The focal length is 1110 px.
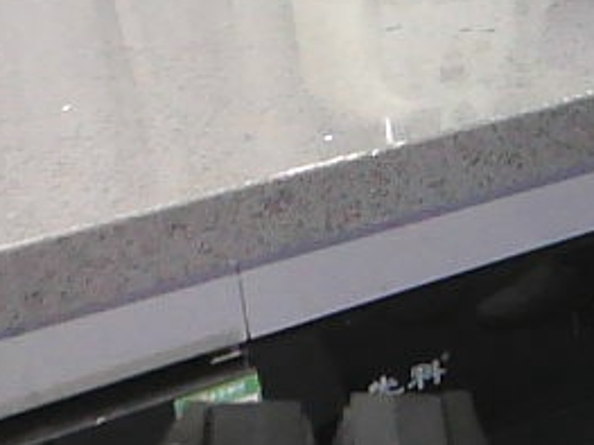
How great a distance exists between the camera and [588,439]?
0.698 meters

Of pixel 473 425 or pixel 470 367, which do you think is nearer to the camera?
pixel 473 425

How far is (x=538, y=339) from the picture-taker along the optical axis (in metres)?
0.658

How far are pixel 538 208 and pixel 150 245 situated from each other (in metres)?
0.224

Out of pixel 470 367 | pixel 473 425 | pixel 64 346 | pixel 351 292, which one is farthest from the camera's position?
pixel 470 367

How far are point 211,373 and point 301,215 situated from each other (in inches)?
3.73

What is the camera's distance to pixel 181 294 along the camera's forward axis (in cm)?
55.5

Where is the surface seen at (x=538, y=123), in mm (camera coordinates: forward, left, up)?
(590, -128, 53)

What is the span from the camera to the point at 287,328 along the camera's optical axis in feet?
1.939

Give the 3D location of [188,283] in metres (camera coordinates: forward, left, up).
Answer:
(0.555, 0.054, -0.030)

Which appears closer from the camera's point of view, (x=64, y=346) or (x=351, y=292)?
(x=64, y=346)

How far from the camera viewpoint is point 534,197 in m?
0.618

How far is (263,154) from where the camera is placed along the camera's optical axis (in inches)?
22.77

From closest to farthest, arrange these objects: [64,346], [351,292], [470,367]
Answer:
[64,346] → [351,292] → [470,367]

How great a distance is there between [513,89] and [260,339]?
0.198 m

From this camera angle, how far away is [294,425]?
112mm

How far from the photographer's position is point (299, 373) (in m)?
0.602

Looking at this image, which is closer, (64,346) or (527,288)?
(64,346)

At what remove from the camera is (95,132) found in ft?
2.113

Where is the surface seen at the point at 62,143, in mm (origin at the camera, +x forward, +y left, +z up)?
(634, 133, 45)

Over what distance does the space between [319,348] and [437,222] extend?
93 millimetres

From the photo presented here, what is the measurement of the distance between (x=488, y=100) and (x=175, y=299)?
20.3 centimetres

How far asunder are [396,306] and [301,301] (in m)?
0.058
